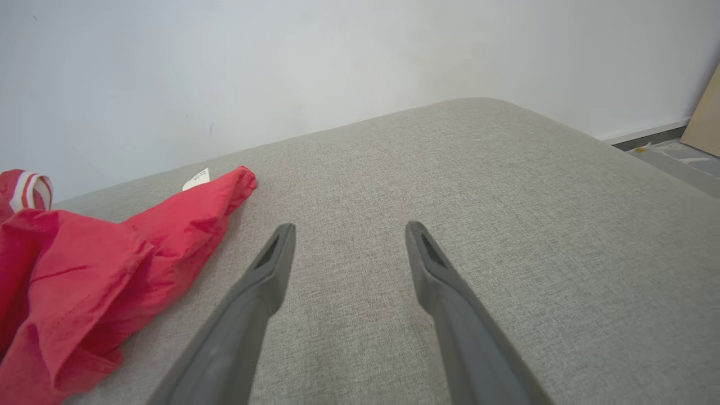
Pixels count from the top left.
Which is closer: the surface at 184,314, the surface at 339,204?
Answer:
Should be the surface at 184,314.
From where this photo was taken, how far away is the surface at 634,30?
Answer:
I'd say 558mm.
Is it more than 300mm from the camera to the surface at 400,176? Return a boolean.
Answer:
False
How far is the surface at 634,30 away from the surface at 184,314?
Answer:
Roughly 933mm in a straight line.
Work out how far the surface at 602,61 is from the camera's viewpoint.
Answer:
The depth is 587mm.
